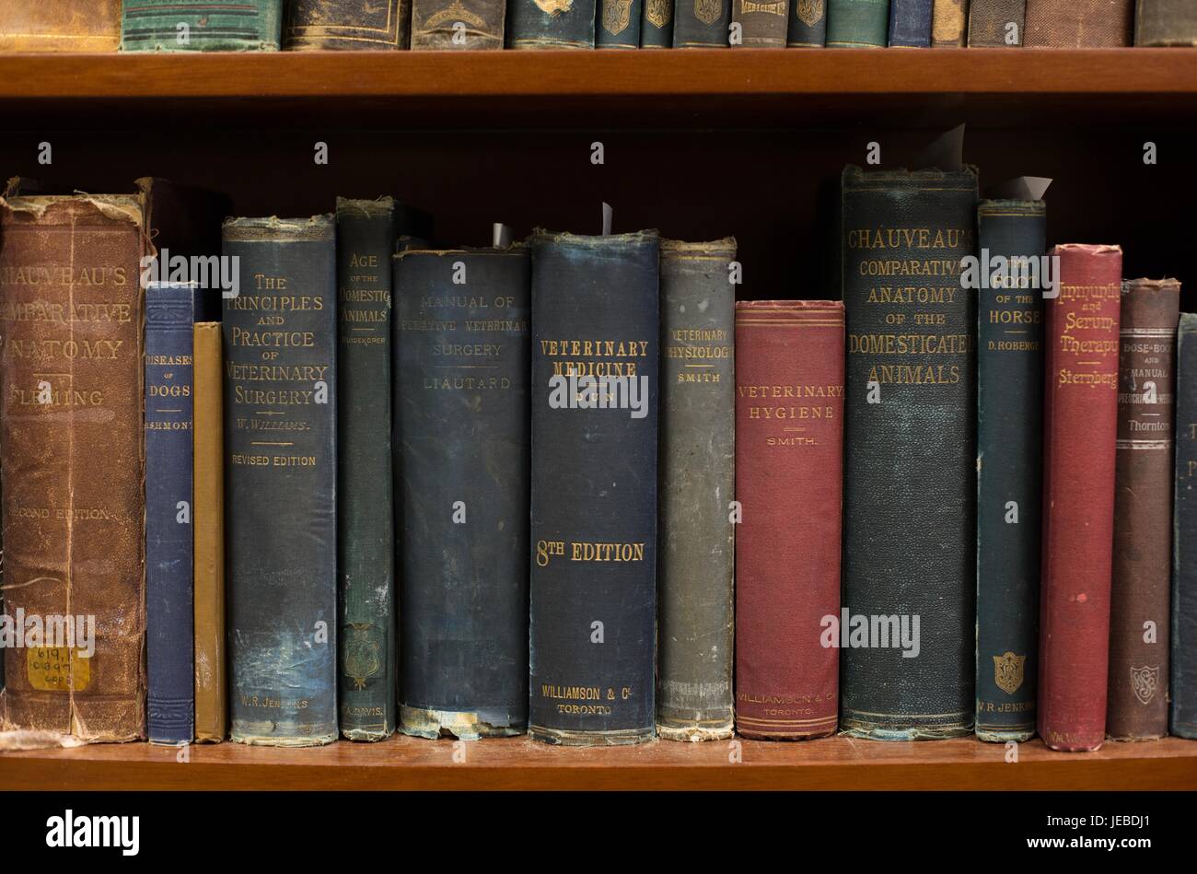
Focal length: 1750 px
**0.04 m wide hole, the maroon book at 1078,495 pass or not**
yes

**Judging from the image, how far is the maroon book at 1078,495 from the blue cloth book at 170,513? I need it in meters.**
0.378 m

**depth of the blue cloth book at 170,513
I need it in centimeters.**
73.3 cm

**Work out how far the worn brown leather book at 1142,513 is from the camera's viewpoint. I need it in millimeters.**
740 mm

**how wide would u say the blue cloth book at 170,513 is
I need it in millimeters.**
17 mm

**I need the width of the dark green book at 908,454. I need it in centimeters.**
5.5 cm

